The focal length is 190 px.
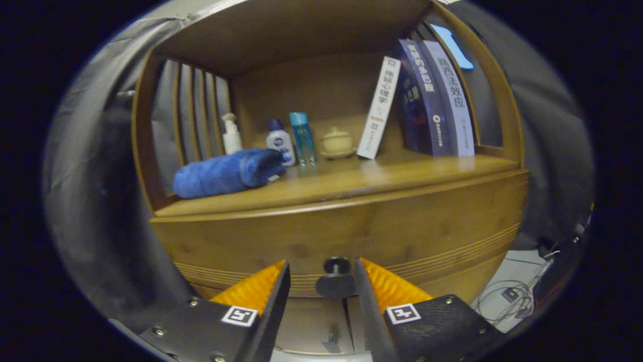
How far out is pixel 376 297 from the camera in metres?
0.081

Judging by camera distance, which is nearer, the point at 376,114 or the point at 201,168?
the point at 201,168

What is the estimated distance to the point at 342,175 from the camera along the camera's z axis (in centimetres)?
24.4

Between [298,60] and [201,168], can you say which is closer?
[201,168]

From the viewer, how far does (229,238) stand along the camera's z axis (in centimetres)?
17.8

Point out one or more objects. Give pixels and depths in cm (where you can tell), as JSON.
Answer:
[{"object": "wooden countertop", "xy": [354, 181], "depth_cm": 20.4}, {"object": "small pale lidded pot", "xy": [337, 142], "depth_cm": 40.8}, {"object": "white pump bottle", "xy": [230, 135], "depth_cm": 42.4}, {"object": "clear blue bottle", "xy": [303, 137]}, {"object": "small dark round drawer knob", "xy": [336, 276]}, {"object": "blue cap", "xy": [275, 125], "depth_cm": 44.8}]

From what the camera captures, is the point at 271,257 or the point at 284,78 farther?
the point at 284,78

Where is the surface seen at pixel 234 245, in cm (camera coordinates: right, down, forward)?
(-9.5, 8.0, 17.9)

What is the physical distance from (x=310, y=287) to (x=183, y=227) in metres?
0.175

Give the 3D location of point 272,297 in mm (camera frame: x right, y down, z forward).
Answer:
(-27, 73, 83)

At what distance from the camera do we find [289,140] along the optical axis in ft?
1.495

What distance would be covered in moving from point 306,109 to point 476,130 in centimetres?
41.7

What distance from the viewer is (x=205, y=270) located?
0.192 metres

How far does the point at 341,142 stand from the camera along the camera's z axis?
407mm

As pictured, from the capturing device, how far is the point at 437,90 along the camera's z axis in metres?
0.244

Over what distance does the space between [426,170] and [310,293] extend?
8.24 inches

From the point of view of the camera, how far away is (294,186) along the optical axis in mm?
228

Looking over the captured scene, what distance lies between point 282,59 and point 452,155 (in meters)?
0.522
